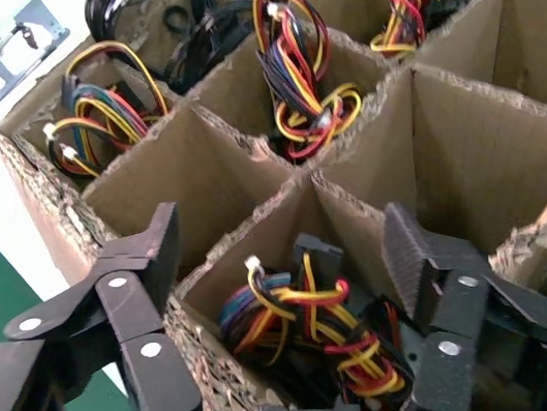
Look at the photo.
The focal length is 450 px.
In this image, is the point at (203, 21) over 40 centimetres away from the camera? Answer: No.
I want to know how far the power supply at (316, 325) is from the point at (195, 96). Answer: 15.6 centimetres.
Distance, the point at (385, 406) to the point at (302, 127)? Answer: 13.7 centimetres.
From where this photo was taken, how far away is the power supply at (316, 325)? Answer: 16.7 centimetres.
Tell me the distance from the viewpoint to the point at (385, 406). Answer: 17.3 centimetres.
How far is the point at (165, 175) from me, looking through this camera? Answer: 27.1 centimetres.
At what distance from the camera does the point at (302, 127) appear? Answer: 23.9 centimetres.
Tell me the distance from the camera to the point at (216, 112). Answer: 27.6 centimetres.
